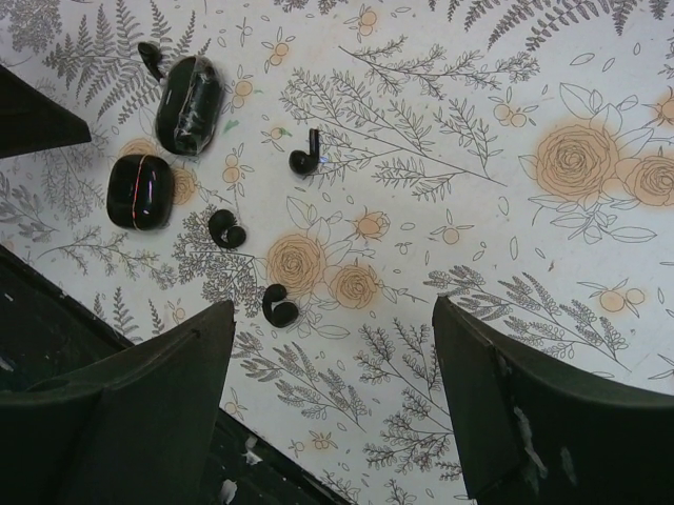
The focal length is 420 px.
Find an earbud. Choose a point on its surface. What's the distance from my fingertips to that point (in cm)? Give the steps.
Where the fingertips would meet: pixel (333, 310), depth ≈ 14.9 cm
Earbud: pixel (281, 316), depth ≈ 25.4 cm
Forward = object depth − fingertip depth = 25.4 − 14.9 = 10.5 cm
Right of the fingertips ≈ -3.3 cm
Down from the fingertips ≈ 1.7 cm
Straight-line distance = √(forward² + right² + down²) = √(10.5² + (-3.3)² + 1.7²) = 11.1 cm
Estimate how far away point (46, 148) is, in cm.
25.9
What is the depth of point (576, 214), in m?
0.223
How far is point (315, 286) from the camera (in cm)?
26.1
